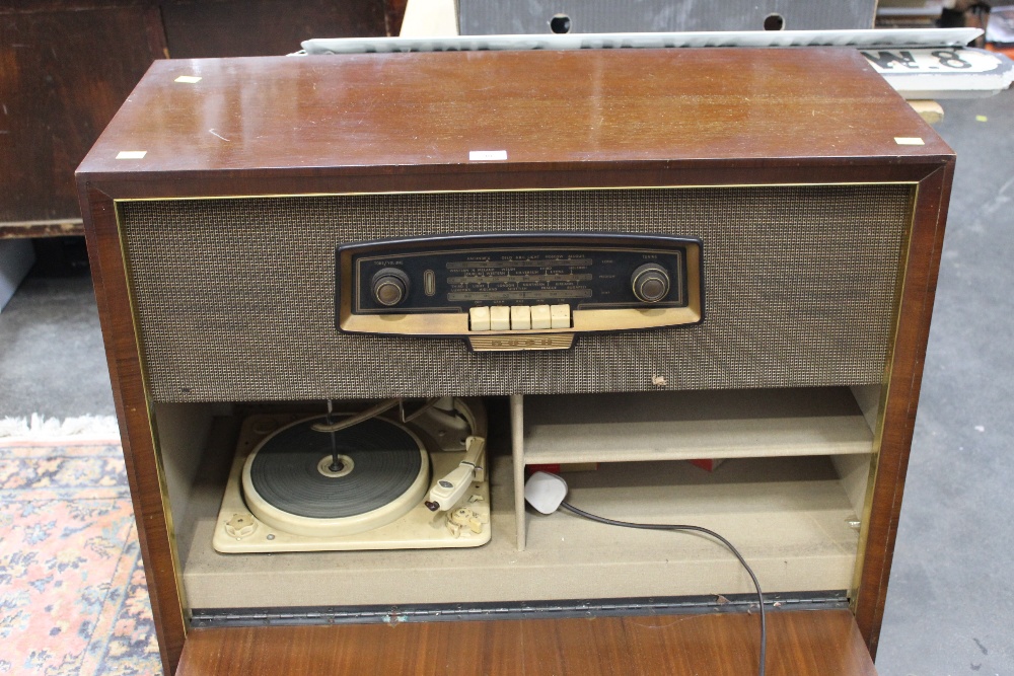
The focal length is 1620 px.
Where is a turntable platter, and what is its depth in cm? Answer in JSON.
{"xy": [332, 490], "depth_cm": 207.8}
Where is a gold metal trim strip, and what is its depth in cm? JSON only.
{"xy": [882, 407], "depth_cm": 187.7}
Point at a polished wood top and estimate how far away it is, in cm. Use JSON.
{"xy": [511, 115], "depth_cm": 184.8}
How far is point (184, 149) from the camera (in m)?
1.753
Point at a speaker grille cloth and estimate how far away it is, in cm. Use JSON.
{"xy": [289, 343], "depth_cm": 182.1}
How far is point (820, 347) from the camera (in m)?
1.850
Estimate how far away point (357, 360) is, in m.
1.833
